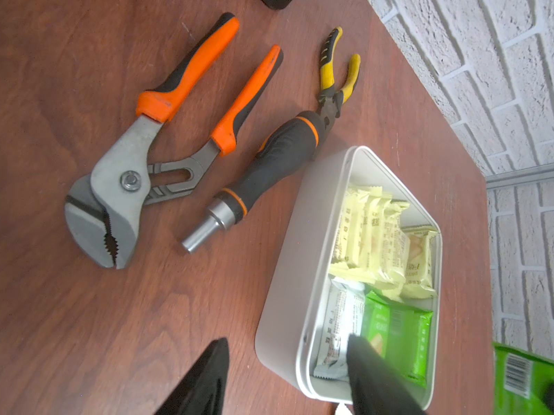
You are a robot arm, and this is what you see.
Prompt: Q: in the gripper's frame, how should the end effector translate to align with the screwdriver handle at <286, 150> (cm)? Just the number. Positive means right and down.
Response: -0.3, -4.6

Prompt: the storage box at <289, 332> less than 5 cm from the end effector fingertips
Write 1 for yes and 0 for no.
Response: 0

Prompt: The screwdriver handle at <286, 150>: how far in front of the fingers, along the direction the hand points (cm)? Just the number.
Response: 11.9

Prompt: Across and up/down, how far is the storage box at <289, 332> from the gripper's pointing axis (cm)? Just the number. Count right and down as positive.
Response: -0.1, 5.0

